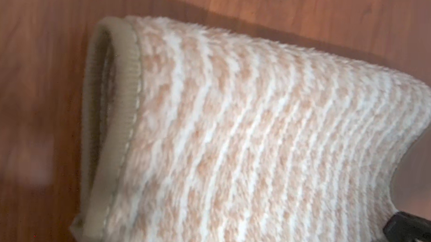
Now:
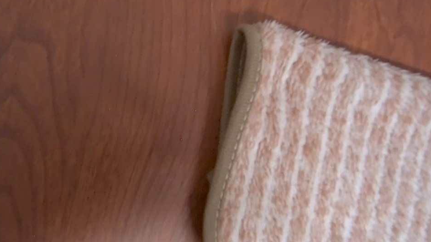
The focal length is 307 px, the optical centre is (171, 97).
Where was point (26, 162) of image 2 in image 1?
out of view
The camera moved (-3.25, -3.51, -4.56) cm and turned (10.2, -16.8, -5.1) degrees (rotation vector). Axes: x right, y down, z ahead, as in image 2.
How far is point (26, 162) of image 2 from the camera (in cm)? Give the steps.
Match in image 1: out of view, so can't triangulate
Depth by eye ≈ 12.4 cm
